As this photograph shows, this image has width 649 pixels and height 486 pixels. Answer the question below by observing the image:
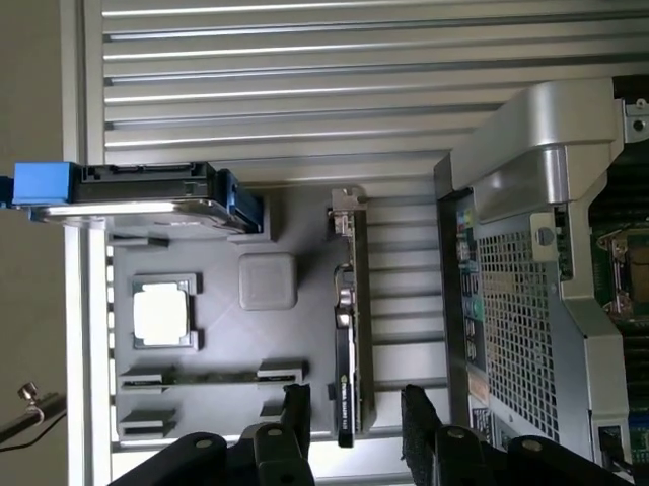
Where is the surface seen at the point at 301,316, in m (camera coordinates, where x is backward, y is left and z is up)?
(-0.341, 0.019, -0.059)

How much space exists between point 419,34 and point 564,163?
235 millimetres

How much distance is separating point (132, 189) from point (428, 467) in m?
0.173

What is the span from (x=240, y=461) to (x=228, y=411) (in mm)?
267

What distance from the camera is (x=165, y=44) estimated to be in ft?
1.177

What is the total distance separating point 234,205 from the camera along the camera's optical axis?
223 mm

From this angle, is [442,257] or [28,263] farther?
[28,263]

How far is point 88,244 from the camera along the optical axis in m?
0.352

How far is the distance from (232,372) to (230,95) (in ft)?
0.797

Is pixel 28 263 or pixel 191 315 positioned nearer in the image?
pixel 191 315

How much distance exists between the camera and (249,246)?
0.341 m

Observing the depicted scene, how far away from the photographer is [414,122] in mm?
355

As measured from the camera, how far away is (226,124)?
35.5 cm

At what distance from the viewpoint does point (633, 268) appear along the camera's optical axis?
327mm

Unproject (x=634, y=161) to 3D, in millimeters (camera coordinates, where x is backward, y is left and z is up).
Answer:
(-326, -257, 72)

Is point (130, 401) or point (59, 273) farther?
point (59, 273)

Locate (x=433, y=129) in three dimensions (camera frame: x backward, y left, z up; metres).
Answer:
(-0.354, -0.098, 0.106)

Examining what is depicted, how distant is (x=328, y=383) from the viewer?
0.339 meters

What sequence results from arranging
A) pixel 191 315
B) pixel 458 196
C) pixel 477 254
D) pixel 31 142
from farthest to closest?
pixel 31 142 > pixel 191 315 > pixel 458 196 > pixel 477 254

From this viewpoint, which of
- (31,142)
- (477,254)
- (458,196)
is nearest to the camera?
(477,254)

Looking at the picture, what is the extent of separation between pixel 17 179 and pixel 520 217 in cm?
25.8

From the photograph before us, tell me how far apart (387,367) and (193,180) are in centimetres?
23.5

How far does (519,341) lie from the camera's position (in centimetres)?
23.6
